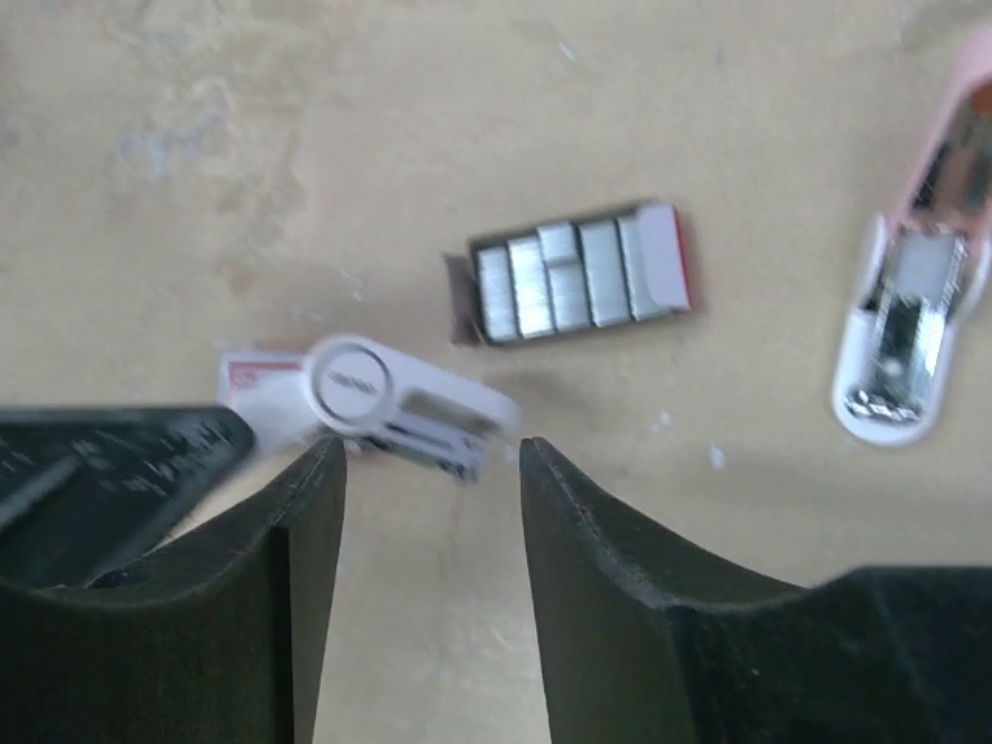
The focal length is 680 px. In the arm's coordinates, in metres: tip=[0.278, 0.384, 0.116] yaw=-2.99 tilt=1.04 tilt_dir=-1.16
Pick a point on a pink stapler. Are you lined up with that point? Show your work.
Pink stapler: pixel (926, 267)
Going straight down, the gripper lands at: (499, 449)
Gap right in the image ≈ 0.113 m
Gap up in the image ≈ 0.051 m
Image right, in the arm's axes = (cos(yaw), sin(yaw)) = (cos(-2.99), sin(-2.99)) = (-0.989, -0.151)
Image up, in the arm's axes = (-sin(yaw), cos(yaw)) = (0.151, -0.989)
Move = gap right × image right + gap up × image up = 0.113 × (-0.989, -0.151) + 0.051 × (0.151, -0.989) = (-0.104, -0.068) m
Goal = tip + move = (0.278, 0.384) + (-0.104, -0.068) = (0.174, 0.316) m
Length of the move = √((-0.104)² + (-0.068)²) = 0.124 m
Lined up (within 0.02 m)? 0.124 ≥ 0.02, so no
